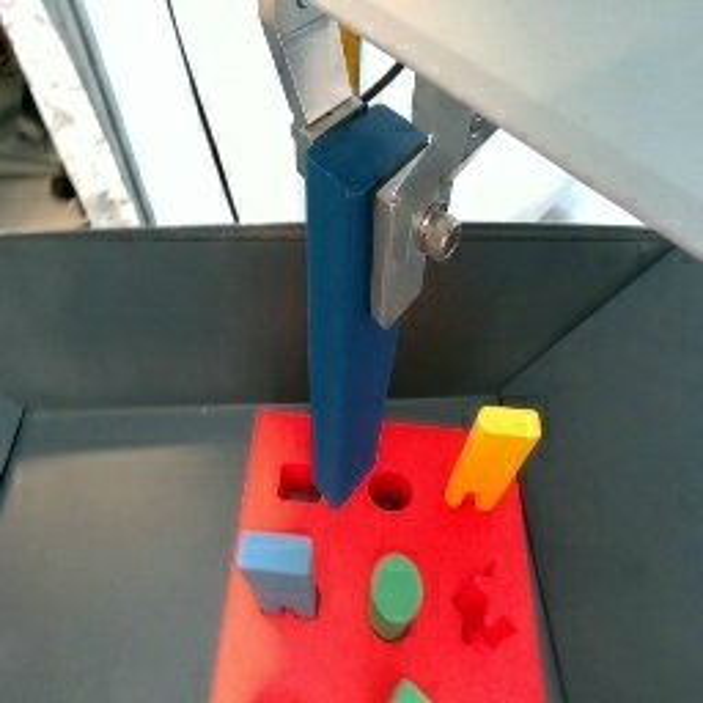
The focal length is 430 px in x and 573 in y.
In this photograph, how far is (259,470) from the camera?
36.4 centimetres

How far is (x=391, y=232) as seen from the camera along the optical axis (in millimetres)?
122

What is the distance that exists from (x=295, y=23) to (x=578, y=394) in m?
0.372

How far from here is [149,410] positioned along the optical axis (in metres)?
0.440

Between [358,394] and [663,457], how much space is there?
28.7 cm

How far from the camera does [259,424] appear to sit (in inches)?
15.08

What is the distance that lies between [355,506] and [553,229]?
0.242m

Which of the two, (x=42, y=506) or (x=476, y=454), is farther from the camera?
(x=42, y=506)

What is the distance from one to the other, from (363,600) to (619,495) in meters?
0.217

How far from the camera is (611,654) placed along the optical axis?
32.1cm

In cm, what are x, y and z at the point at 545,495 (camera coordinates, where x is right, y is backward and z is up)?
(18.5, -39.1, -9.9)

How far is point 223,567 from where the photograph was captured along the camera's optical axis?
0.377 meters

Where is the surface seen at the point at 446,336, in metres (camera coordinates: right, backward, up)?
(0.100, -0.418, 0.011)

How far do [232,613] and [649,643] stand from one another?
0.303m

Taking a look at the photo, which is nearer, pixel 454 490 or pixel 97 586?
pixel 454 490

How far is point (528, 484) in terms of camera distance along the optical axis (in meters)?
0.405

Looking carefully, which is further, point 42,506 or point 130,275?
point 42,506

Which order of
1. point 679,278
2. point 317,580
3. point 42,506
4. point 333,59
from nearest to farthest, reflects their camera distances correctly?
point 333,59 < point 317,580 < point 679,278 < point 42,506

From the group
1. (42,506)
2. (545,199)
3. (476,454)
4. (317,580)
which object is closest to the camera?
(476,454)

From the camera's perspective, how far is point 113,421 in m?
0.434

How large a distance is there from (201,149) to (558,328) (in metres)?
0.367

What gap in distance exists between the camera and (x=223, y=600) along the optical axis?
36.5cm

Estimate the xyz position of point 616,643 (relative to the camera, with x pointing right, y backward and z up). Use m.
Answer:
(0.206, -0.320, -0.166)
